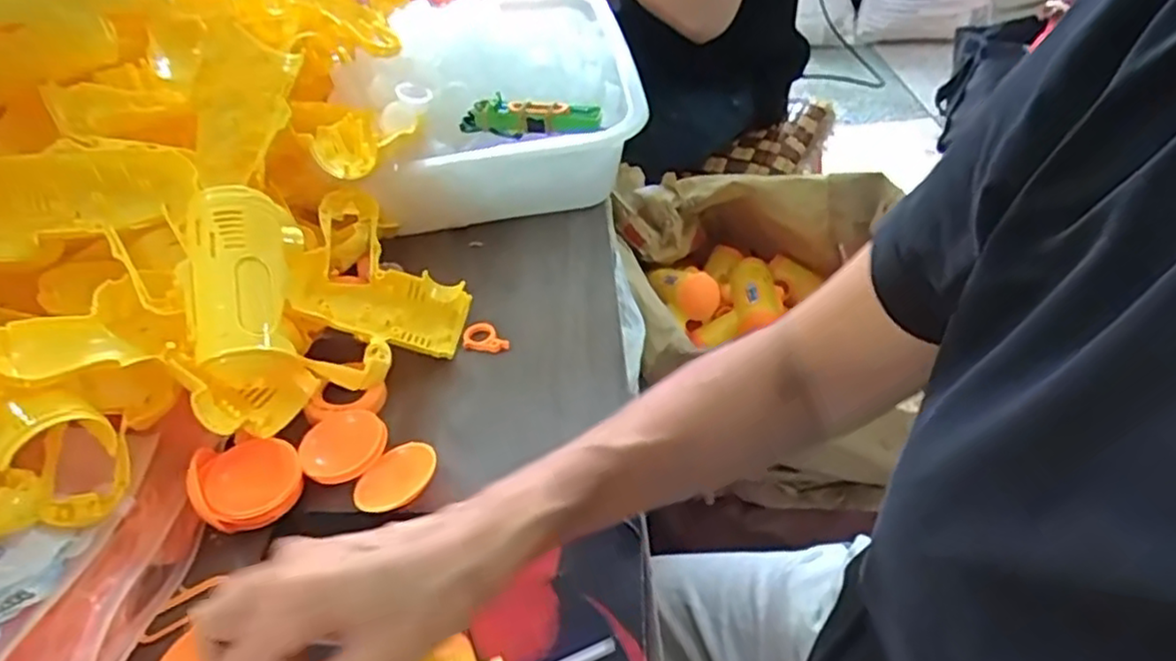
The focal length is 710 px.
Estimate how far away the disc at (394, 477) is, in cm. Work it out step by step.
Edge pixels: (362, 512), (430, 445)
True span ≈ 6.1 cm
Span in pixels = √((430 - 362)² + (512 - 445)²) = 95 px
Distance from the camera = focal length · true span / span in pixels = 710 · 6.1 / 95 = 45.6 cm
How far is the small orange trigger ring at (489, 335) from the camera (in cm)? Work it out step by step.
Edge pixels: (462, 337), (510, 343)
True span ≈ 3.8 cm
Span in pixels = √((510 - 462)² + (343 - 337)²) = 48 px
Distance from the camera = focal length · true span / span in pixels = 710 · 3.8 / 48 = 56.2 cm
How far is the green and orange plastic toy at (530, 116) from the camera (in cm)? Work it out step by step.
Edge pixels: (467, 111), (600, 128)
True span ≈ 12.1 cm
Span in pixels = √((600 - 467)² + (128 - 111)²) = 134 px
Distance from the camera = focal length · true span / span in pixels = 710 · 12.1 / 134 = 64.1 cm
